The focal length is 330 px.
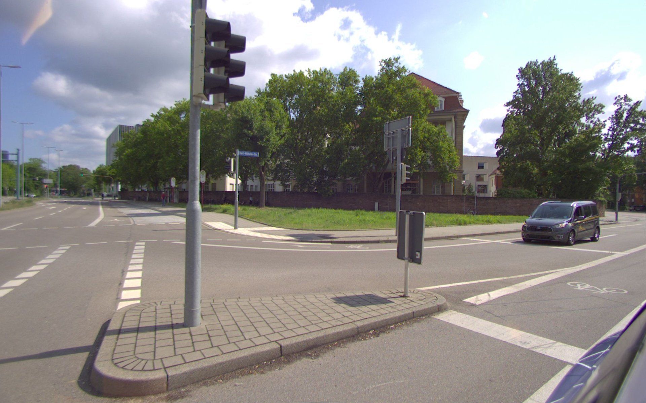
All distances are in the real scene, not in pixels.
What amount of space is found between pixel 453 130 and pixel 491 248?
42.7m

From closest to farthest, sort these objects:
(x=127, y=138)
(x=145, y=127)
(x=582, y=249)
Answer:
(x=582, y=249) → (x=127, y=138) → (x=145, y=127)

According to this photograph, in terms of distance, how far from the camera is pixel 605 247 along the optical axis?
12528 millimetres

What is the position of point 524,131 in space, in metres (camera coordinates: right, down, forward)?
(31.37, -9.75, 50.94)

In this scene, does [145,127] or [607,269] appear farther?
[145,127]

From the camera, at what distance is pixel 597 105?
46.1 metres

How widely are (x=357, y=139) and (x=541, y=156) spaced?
2927 cm

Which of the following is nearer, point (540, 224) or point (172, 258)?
point (172, 258)

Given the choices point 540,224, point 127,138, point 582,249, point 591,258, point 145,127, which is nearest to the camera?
point 591,258

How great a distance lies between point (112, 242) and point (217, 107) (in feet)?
28.1

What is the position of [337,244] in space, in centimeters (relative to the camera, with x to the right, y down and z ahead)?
(69, 164, 1207)

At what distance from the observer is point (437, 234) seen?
1531 cm

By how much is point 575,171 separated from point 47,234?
5251cm

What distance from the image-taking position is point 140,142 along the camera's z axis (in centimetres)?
6358

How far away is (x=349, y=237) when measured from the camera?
13.5 meters

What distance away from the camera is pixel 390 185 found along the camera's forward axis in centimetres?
5390

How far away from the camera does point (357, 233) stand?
1479 centimetres

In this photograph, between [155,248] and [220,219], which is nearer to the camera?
[155,248]

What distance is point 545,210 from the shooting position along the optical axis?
1549 cm

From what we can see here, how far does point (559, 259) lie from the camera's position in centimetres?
952

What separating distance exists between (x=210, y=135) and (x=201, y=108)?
48.1 meters

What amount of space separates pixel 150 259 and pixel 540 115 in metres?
58.4

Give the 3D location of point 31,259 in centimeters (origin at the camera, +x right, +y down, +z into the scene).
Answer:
(-655, 136, 762)
